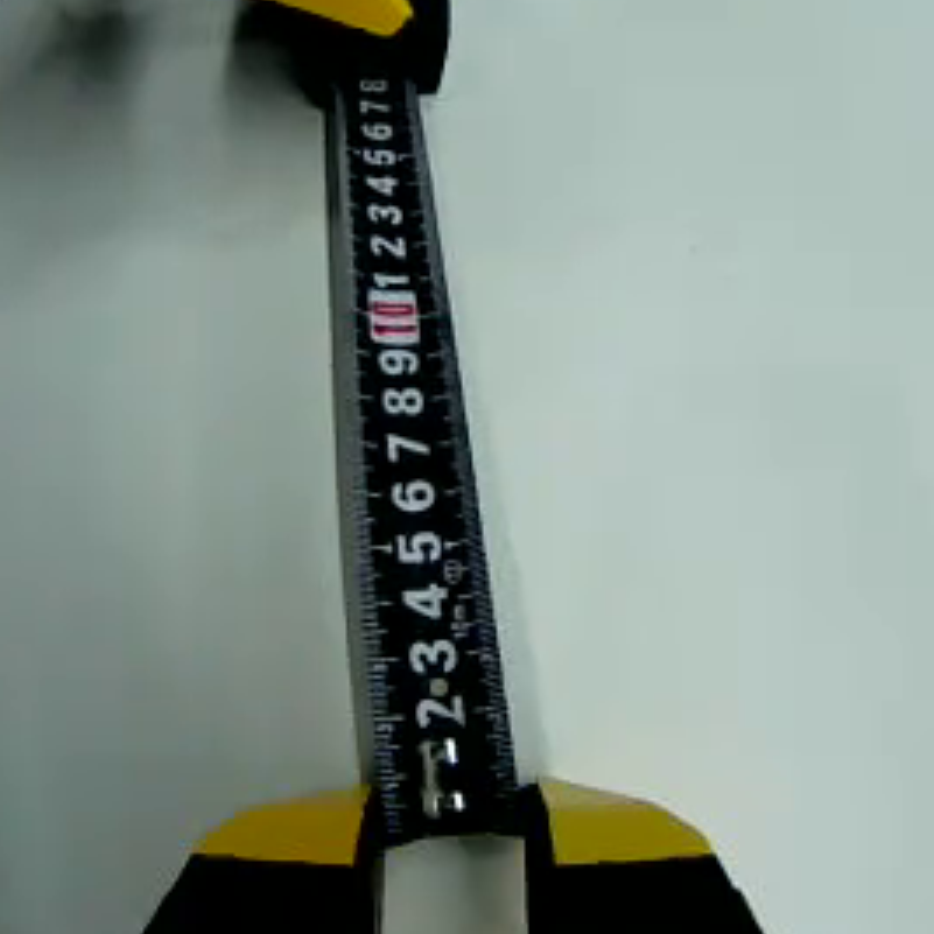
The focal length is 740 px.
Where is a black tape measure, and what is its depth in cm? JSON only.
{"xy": [421, 610], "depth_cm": 12.6}
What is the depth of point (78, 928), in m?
0.114
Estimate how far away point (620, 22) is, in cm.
20.9
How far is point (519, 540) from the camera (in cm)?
14.4
